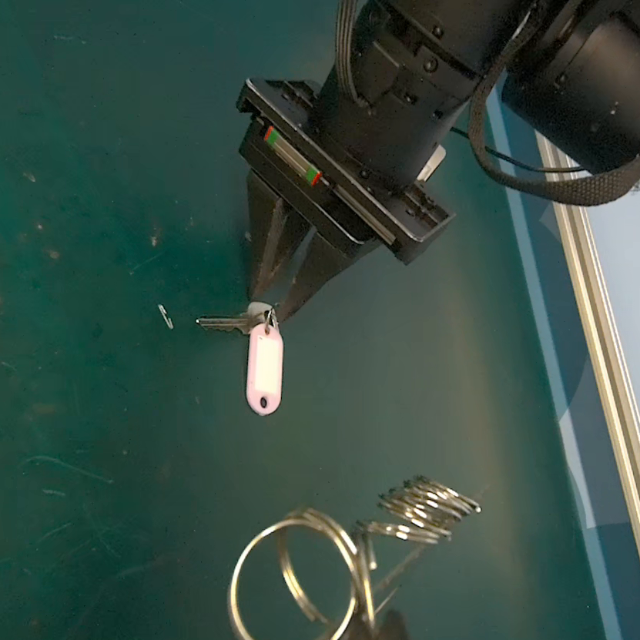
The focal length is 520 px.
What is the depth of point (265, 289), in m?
0.286
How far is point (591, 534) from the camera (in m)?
0.599
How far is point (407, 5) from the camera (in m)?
0.191
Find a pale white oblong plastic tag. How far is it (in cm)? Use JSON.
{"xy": [266, 348], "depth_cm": 29.3}
